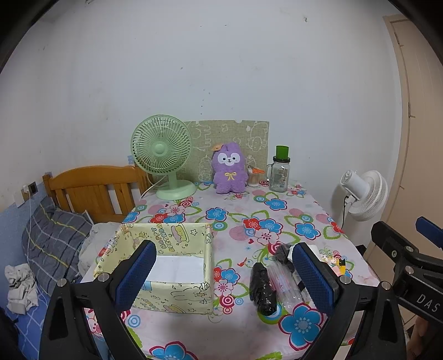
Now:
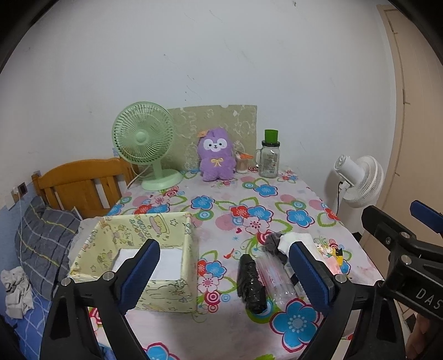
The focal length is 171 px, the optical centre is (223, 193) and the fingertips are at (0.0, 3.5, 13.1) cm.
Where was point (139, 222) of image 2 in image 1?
[160, 230]
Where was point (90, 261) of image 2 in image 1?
[112, 265]
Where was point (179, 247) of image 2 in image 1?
[197, 255]
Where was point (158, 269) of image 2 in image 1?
[177, 274]
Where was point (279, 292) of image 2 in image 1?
[287, 297]
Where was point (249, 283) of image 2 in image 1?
[261, 288]
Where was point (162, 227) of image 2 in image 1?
[182, 236]
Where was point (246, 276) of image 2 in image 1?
[258, 282]
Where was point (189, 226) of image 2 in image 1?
[209, 236]
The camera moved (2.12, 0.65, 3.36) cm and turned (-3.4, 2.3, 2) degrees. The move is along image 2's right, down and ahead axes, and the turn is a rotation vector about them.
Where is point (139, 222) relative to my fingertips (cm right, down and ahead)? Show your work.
Match in image 1: (160, 230)
Lens distortion: too large to triangulate
Depth ≈ 29.9 cm
Right of the camera ≈ -16.2 cm
Down from the camera ≈ 5.6 cm
From the fingertips = (right, down, depth) - fingertips = (-16.2, 5.6, 29.9) - (0.0, 3.5, 13.1) = (-16.2, 2.1, 16.8) cm
Between the fingers? no
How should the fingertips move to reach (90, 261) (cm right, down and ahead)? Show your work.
Match in image 1: (112, 265)
Lens distortion: too large to triangulate
Depth ≈ 21.3 cm
Right of the camera ≈ -23.2 cm
Down from the camera ≈ 11.9 cm
From the fingertips = (right, down, depth) - fingertips = (-23.2, 11.9, 21.3) - (0.0, 3.5, 13.1) = (-23.2, 8.4, 8.2) cm
Between the fingers? no
